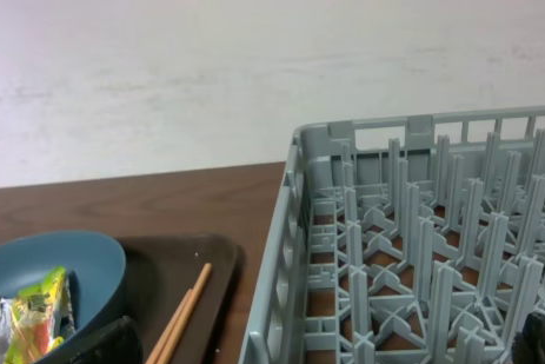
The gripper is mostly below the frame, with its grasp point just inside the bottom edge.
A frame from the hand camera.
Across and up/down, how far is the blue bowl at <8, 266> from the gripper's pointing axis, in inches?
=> left 12.1, down 5.2
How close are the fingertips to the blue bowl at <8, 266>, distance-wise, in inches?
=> 16.2
